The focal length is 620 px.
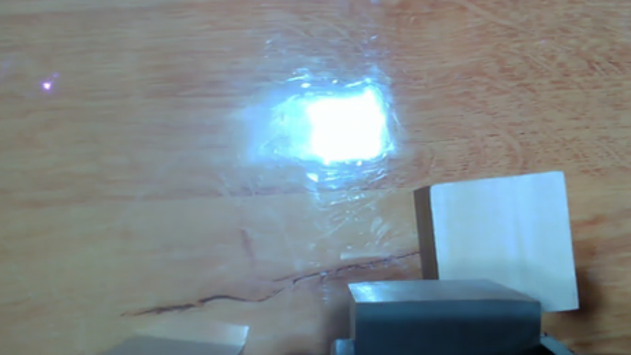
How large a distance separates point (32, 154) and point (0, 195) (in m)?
0.027

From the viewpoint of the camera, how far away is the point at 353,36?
330 millimetres

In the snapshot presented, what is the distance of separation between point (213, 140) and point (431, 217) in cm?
12.6

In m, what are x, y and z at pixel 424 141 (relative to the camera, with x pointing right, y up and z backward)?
(0.058, 0.019, -0.326)

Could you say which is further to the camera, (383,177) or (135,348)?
(383,177)

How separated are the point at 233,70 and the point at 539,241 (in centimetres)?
17.6

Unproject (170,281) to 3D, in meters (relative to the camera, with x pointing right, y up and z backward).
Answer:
(-0.076, -0.055, -0.326)

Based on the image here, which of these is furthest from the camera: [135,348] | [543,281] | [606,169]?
[606,169]

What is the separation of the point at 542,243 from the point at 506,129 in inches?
3.21

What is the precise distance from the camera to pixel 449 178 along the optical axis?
0.325 m

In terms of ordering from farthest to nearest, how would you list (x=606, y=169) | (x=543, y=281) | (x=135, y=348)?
(x=606, y=169) > (x=135, y=348) > (x=543, y=281)

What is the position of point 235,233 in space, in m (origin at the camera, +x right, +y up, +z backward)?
(-0.042, -0.030, -0.327)

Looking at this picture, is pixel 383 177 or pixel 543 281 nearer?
pixel 543 281

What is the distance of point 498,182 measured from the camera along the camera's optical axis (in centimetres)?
26.7

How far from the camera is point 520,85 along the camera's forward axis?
327 mm

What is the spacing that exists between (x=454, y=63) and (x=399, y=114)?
39mm

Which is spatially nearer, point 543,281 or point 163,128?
point 543,281

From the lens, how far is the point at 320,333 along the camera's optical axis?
1.058ft

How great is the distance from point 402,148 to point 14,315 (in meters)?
0.221

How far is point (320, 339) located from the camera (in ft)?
1.058

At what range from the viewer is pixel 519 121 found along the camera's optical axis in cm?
32.6

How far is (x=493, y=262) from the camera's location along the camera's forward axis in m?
0.264

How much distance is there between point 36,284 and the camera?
32.8 centimetres
